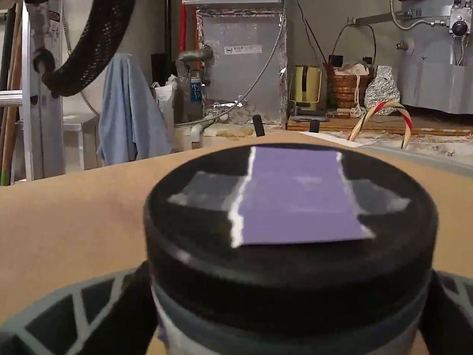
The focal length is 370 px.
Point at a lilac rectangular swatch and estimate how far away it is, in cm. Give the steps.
Pixel: (294, 197)
Opposite edges: (236, 197), (352, 191)
Apparent span = √((352 - 236)² + (197 - 191)²) = 116 px
Physical span ≈ 2.9 cm
Distance from the camera = focal length · physical span / apparent span = 370 · 2.9 / 116 = 9.2 cm
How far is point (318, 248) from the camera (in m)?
0.07
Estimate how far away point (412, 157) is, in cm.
38.3
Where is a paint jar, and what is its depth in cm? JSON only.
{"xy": [287, 338], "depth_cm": 7.0}
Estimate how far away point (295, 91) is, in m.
1.56
